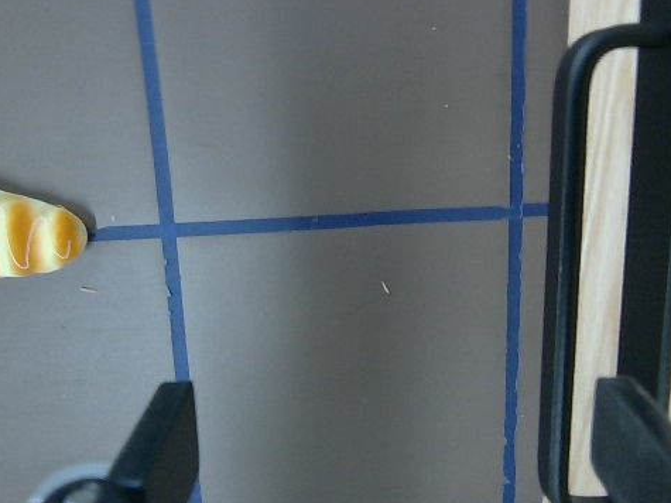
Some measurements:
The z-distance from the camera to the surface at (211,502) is 0.498 meters.
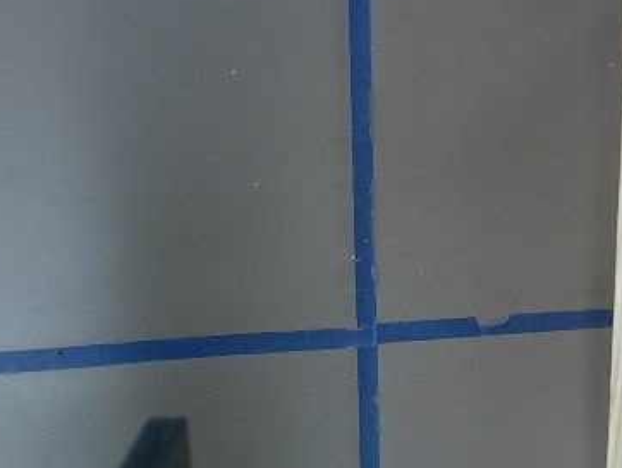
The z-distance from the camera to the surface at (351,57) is 0.351 meters.
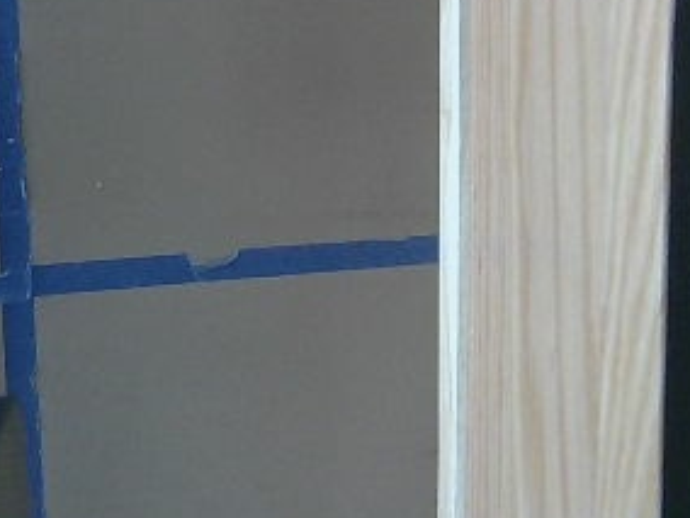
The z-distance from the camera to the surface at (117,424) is 0.360 meters.
